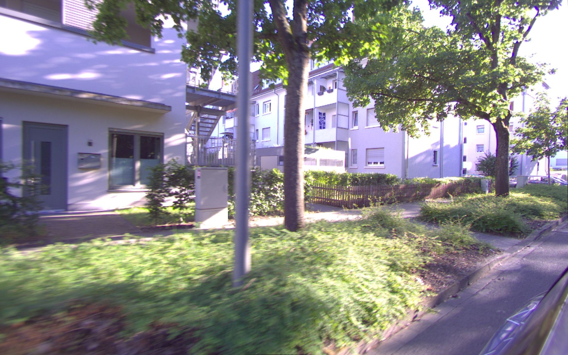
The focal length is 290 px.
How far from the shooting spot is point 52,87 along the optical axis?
8441 mm

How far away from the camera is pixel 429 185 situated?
613 inches

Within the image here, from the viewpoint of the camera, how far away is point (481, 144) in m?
43.5

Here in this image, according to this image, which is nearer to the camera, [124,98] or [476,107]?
[124,98]

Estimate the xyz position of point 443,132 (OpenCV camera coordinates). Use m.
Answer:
(13.69, -3.36, 24.69)

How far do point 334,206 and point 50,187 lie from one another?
939 cm

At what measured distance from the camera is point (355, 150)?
24.4 meters

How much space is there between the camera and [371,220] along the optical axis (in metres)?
6.96

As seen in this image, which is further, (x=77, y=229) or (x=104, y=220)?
(x=104, y=220)

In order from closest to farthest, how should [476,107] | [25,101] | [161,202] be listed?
[25,101]
[161,202]
[476,107]

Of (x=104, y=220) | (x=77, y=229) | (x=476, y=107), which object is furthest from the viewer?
(x=476, y=107)

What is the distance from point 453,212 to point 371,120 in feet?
50.7

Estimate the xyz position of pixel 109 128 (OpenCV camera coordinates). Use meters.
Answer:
(-5.47, -1.41, 9.42)

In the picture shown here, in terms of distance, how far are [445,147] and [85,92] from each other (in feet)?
83.5

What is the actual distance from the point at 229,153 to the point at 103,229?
6.26 meters

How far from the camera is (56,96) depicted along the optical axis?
327 inches

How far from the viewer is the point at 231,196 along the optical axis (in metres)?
8.27

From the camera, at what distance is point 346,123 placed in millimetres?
24565

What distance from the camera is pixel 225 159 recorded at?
1476cm

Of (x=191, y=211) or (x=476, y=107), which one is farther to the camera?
(x=476, y=107)

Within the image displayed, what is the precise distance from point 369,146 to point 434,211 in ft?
48.1

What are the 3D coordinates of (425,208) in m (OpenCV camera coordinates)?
(4.58, 1.04, 9.22)

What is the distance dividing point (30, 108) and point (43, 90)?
2.73ft
